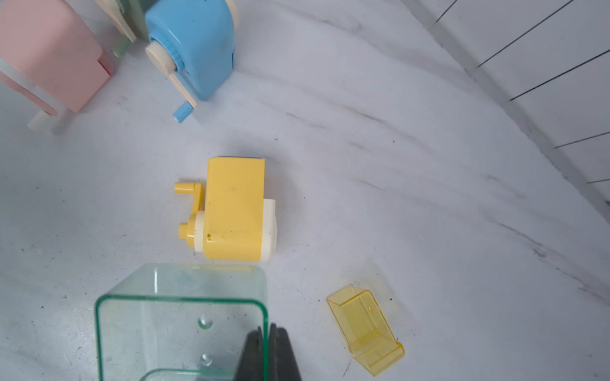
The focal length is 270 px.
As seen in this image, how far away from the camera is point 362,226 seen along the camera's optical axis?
11.95 inches

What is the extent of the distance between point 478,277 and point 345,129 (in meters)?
0.209

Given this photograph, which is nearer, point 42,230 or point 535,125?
point 42,230

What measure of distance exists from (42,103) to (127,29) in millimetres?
99

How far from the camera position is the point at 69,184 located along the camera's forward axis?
0.233m

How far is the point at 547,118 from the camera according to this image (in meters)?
0.366

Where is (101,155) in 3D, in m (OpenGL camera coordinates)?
(-0.203, 0.033, -0.244)

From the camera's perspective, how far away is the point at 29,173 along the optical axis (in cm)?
22.4

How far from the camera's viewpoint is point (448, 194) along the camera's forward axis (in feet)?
1.100

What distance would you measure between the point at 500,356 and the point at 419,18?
372mm

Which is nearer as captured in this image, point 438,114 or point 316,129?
point 316,129

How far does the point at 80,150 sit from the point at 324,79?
26.7 cm

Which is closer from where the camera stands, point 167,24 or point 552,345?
point 167,24

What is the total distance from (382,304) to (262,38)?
30.0cm

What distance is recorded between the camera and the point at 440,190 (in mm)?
333

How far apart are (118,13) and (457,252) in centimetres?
40.4

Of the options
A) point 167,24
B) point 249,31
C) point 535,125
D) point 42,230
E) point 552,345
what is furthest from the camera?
point 535,125

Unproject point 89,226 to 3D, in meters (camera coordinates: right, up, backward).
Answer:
(-0.207, -0.032, -0.232)

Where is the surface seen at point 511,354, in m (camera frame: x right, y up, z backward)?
(0.214, -0.163, -0.325)

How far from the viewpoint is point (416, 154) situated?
33.3 cm

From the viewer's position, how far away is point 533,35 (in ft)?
1.068

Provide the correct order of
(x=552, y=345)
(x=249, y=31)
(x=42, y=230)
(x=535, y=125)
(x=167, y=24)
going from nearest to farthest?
1. (x=167, y=24)
2. (x=42, y=230)
3. (x=249, y=31)
4. (x=552, y=345)
5. (x=535, y=125)

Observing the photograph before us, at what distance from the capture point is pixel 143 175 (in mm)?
252
